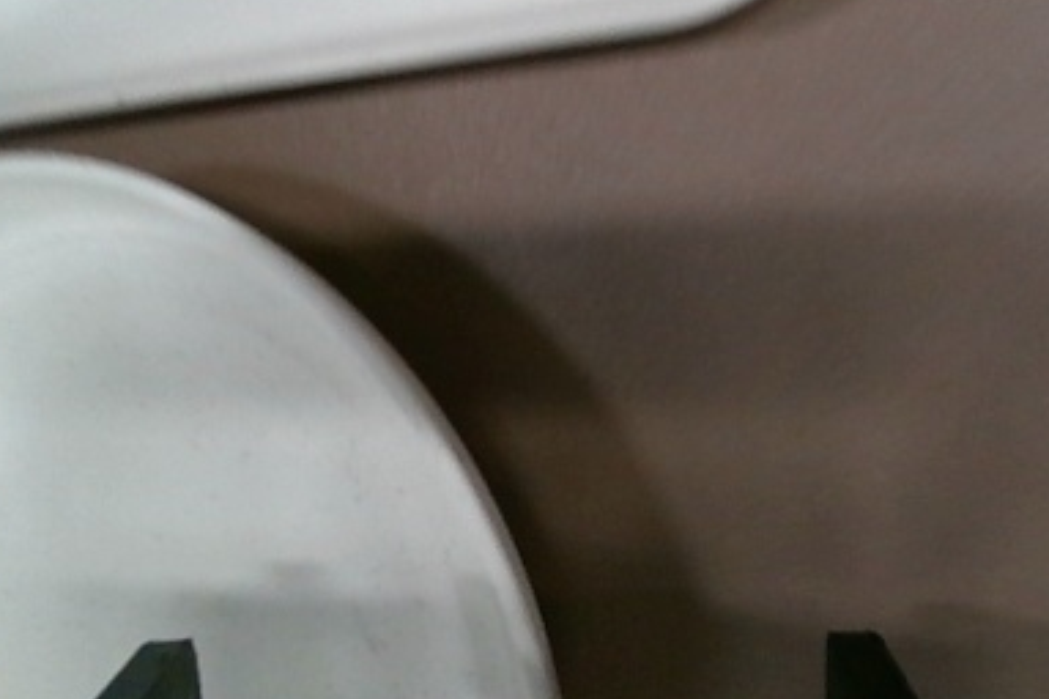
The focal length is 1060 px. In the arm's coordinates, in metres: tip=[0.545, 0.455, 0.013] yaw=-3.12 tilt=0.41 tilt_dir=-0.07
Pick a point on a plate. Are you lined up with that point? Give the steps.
Plate: at (113, 483)
Going straight down, the gripper lands at: (530, 642)
Gap right in the image: about -0.097 m
Gap up in the image: about 0.014 m
Image right, in the arm's axes = (cos(yaw), sin(yaw)) = (cos(-3.12), sin(-3.12)) = (-1.000, -0.022)
Image up, in the arm's axes = (-sin(yaw), cos(yaw)) = (0.022, -1.000)
Move = gap right * image right + gap up * image up = -0.097 * (-1.000, -0.022) + 0.014 * (0.022, -1.000) = (0.097, -0.012) m
Goal = tip + move = (0.545, 0.455) + (0.097, -0.012) = (0.642, 0.443) m
Length of the move = sqrt(0.097^2 + (-0.012)^2) = 0.098 m
Lined up (within 0.02 m)? 0.098 >= 0.02, so no
